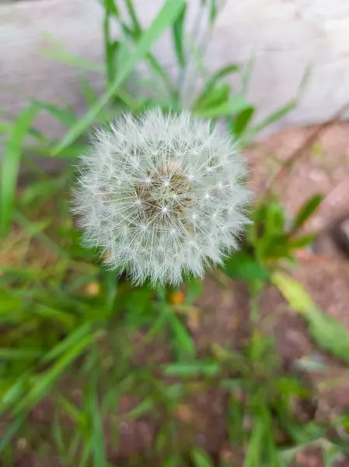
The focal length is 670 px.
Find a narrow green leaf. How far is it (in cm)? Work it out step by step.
Pixel: (50, 377)
Edge pixels: (15, 414), (89, 336)
Size in the image = √((89 − 15)² + (414 − 336)²) = 108 px
True size ≈ 5.3 cm
Depth = focal length × true size / size in the image = 670 × 5.3 / 108 = 32.9 cm
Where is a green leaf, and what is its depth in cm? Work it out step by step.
Pixel: (192, 369)
Edge pixels: (163, 370), (219, 368)
Size in the image = √((219 − 163)² + (370 − 368)²) = 56 px
True size ≈ 2.8 cm
Depth = focal length × true size / size in the image = 670 × 2.8 / 56 = 33.5 cm
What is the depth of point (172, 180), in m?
0.259
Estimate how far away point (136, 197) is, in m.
0.258
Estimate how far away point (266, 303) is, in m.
0.403
